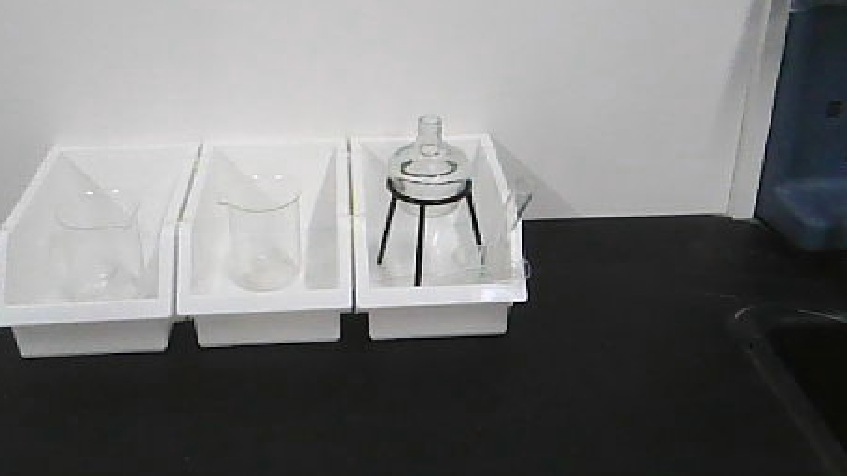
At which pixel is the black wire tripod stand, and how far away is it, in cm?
(422, 204), 87.1 cm
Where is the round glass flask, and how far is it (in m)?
(430, 180), 0.875 m
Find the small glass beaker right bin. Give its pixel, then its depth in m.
(502, 249), 0.840 m
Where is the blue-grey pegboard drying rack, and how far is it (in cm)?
(840, 174), 104.2 cm
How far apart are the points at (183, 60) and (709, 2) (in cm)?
55.9
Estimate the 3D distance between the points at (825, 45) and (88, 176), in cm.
80.2
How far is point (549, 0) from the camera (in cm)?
95.6
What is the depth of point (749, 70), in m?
1.007
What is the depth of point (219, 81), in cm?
96.2
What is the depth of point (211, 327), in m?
0.833
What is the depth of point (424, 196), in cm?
87.4
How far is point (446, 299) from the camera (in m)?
0.825
